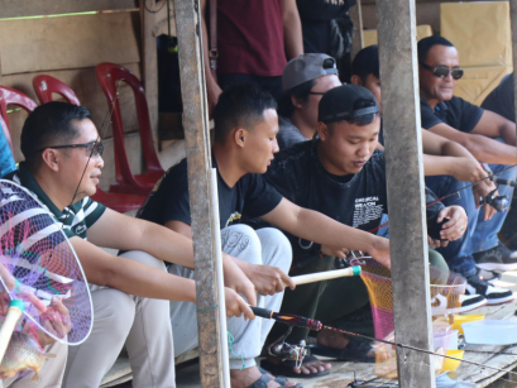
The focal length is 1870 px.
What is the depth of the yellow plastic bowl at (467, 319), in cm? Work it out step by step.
Endpoints: (458, 332), (484, 314)
Physical size ≈ 14.6 cm
Size in the image = √((484 - 458)² + (332 - 314)²) = 32 px
Depth = focal length · physical size / size in the image = 1870 · 14.6 / 32 = 853.2 cm
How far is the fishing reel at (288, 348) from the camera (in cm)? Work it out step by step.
Endpoints: (274, 341), (300, 367)
Physical size ≈ 14.3 cm
Size in the image = √((300 - 274)² + (367 - 341)²) = 37 px
Depth = focal length · physical size / size in the image = 1870 · 14.3 / 37 = 722.7 cm
